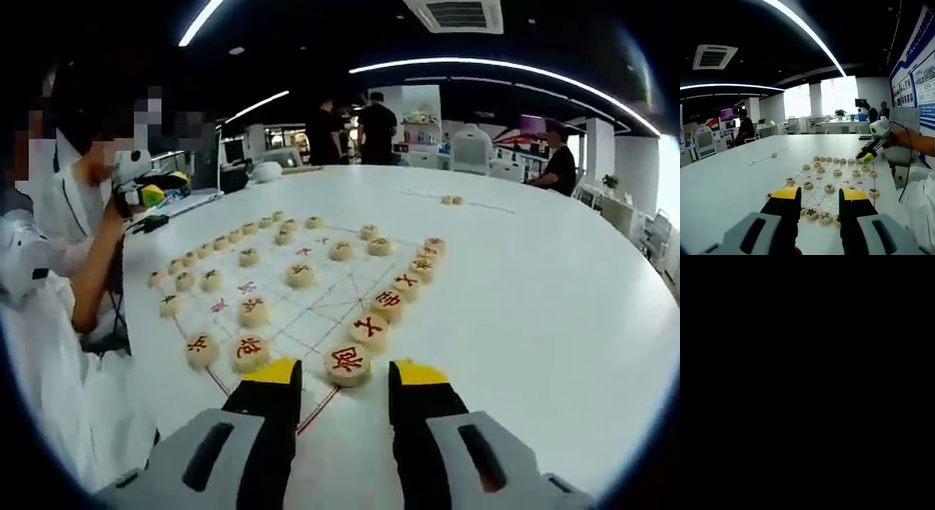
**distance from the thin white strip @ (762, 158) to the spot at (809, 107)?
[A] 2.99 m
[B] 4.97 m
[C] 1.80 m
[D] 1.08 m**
[B] 4.97 m

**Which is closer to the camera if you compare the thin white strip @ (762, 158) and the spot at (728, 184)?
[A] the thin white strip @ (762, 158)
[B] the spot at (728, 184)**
[B] the spot at (728, 184)

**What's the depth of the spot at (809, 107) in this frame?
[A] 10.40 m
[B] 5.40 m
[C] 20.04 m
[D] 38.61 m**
[B] 5.40 m

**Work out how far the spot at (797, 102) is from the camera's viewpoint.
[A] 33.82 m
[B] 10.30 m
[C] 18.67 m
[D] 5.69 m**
[D] 5.69 m

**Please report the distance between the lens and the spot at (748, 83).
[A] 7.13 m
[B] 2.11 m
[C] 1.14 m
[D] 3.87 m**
[D] 3.87 m

